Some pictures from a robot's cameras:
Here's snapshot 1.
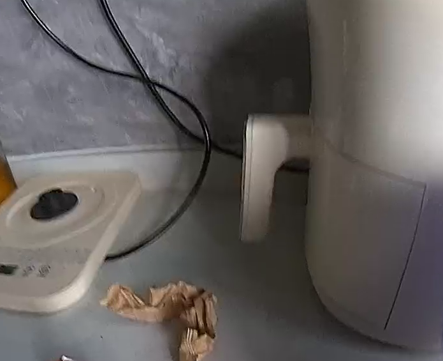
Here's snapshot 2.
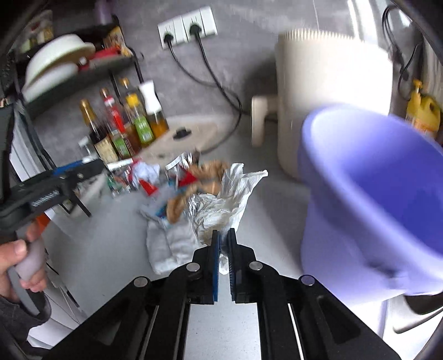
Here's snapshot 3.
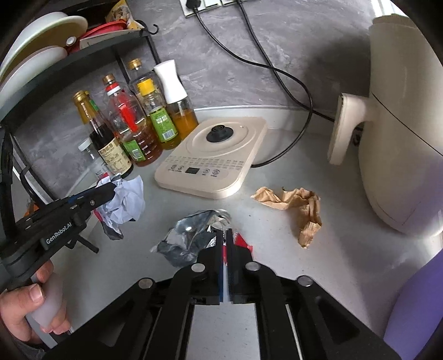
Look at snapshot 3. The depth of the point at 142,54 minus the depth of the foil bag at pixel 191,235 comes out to 0.17 metres.
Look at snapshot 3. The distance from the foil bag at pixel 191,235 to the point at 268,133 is 0.29 metres.
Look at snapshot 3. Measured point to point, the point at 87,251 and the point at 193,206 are 0.25 metres apart.
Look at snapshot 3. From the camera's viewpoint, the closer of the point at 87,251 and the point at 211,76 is the point at 87,251.
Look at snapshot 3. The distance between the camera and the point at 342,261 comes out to 0.15 metres.
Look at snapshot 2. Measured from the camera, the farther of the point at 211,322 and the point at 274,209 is the point at 274,209.
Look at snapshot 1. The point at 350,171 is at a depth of 0.23 metres.
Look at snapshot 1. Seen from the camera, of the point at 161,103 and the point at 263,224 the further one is the point at 161,103.
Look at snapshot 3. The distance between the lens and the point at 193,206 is 0.26 metres.
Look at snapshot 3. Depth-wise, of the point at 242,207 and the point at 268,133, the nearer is the point at 242,207.
